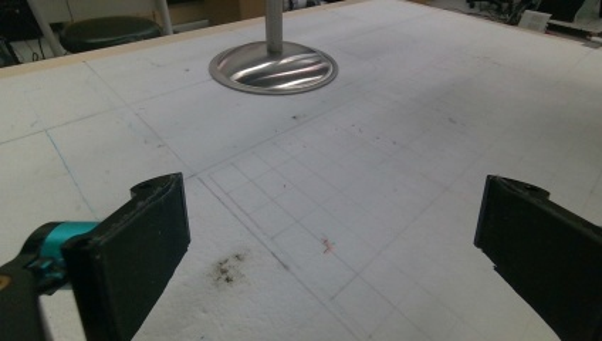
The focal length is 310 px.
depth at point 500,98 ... 33.4 cm
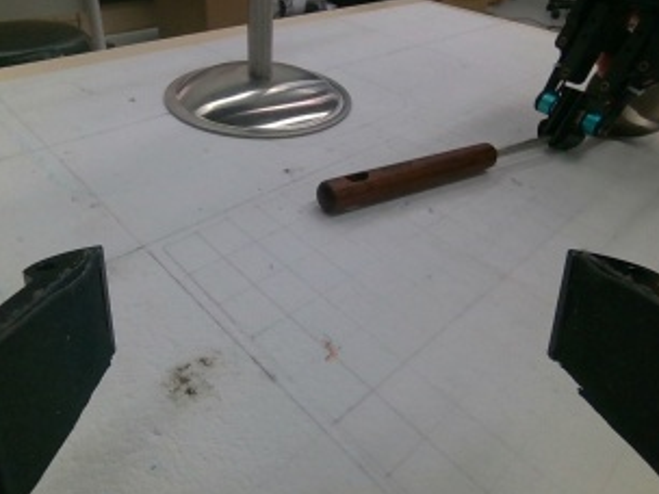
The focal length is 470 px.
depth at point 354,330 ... 20.4 cm
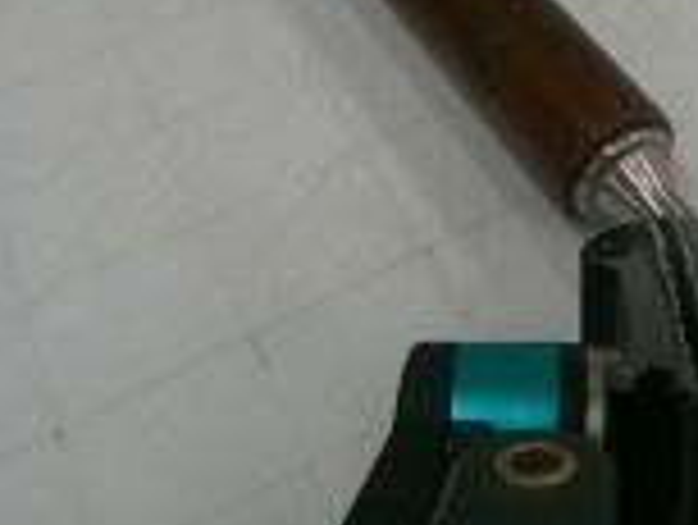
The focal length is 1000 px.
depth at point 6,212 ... 14.9 cm
